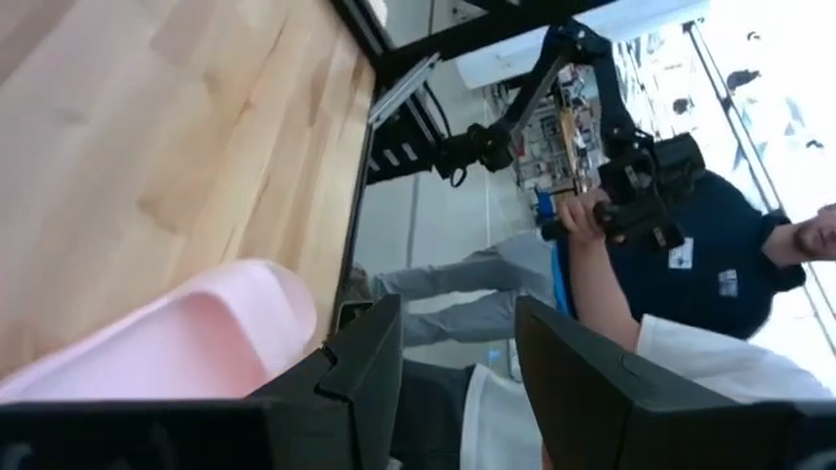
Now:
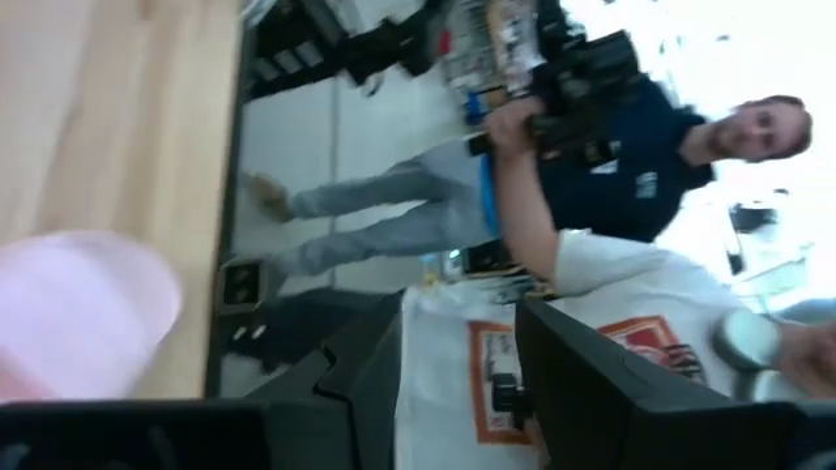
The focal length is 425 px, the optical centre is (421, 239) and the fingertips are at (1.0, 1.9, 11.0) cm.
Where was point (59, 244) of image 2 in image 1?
[256, 263]
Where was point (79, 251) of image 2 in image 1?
[263, 270]
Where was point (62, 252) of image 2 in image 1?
[254, 269]
